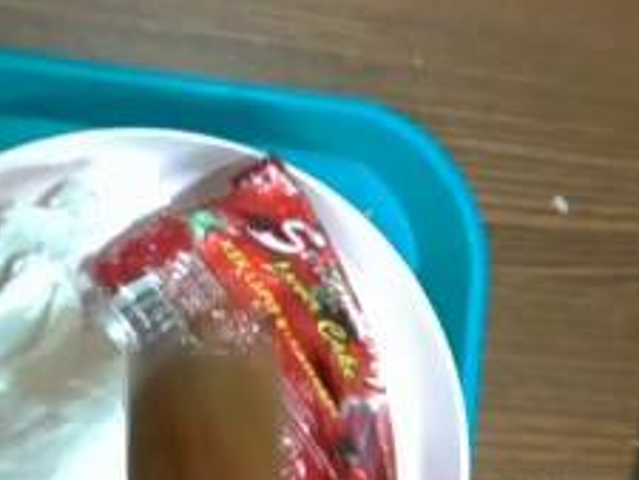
(1) What is the distance between the camera and the surface at <461, 200> (centimeters)?
Solution: 27.5 cm
(2) The surface at <421, 345> and the surface at <461, 200>: distance (centimeters)?
Solution: 4.4 cm
(3) distance camera the surface at <421, 345>
(Unit: centimeters)
Solution: 26.5 cm
